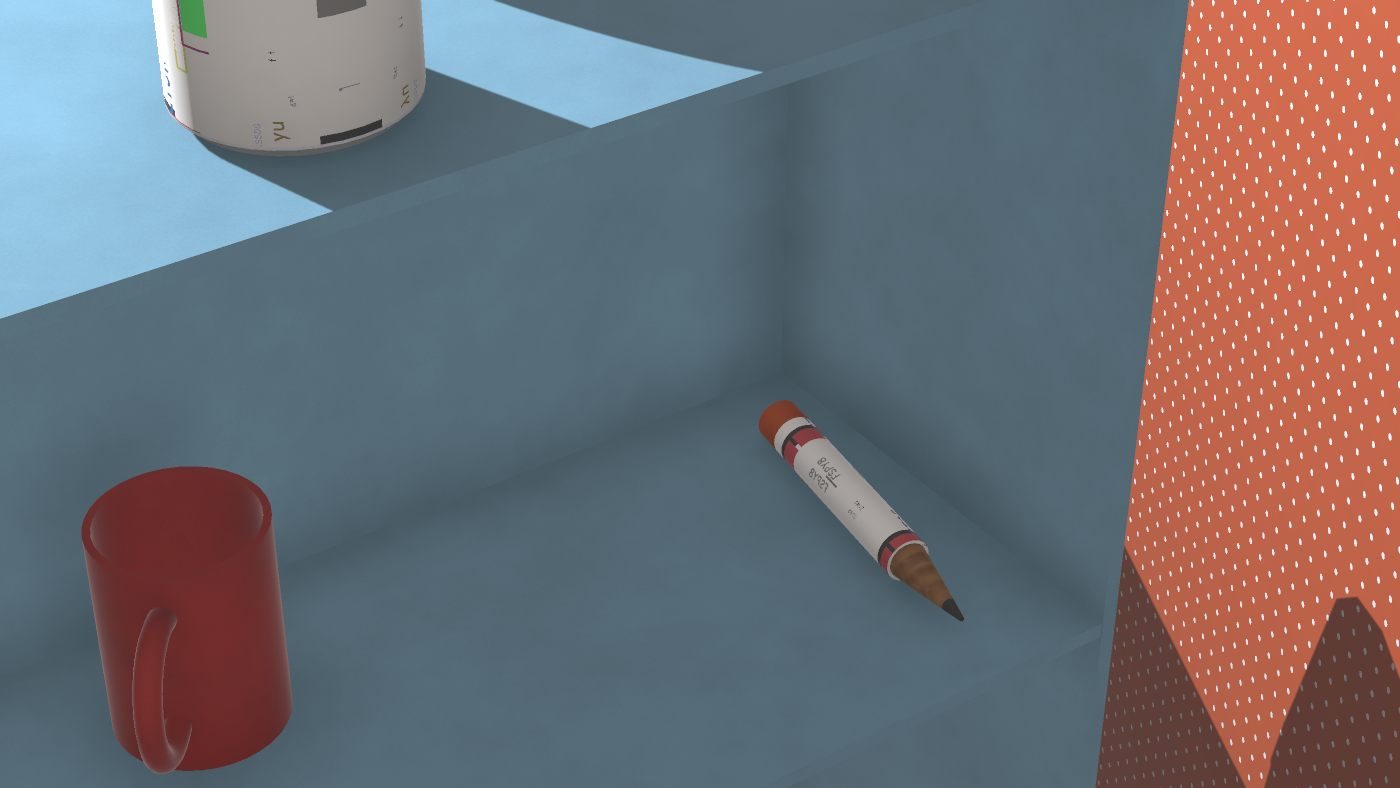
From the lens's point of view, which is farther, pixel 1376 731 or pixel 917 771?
pixel 1376 731

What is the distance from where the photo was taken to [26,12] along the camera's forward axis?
2.630 feet

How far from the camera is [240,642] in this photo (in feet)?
3.012

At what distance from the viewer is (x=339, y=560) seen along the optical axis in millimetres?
1040

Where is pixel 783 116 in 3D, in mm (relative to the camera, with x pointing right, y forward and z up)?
(34, 1078, 113)

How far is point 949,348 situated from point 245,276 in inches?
10.81

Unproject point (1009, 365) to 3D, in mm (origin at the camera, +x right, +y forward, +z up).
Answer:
(118, 1006, 11)

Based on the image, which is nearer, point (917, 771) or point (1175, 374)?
point (917, 771)

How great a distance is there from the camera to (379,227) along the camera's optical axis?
3.231 feet

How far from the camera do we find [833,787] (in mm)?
1235

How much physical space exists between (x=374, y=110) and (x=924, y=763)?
1.726 ft

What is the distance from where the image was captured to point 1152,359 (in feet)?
5.992

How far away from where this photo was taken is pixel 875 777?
1.198 m

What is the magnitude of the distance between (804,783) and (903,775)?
0.305ft

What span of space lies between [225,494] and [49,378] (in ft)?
0.242

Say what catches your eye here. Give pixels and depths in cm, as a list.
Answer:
- marker [854, 502]: 104.5 cm

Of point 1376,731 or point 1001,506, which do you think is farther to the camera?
point 1376,731

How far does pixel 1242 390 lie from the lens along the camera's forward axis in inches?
65.18
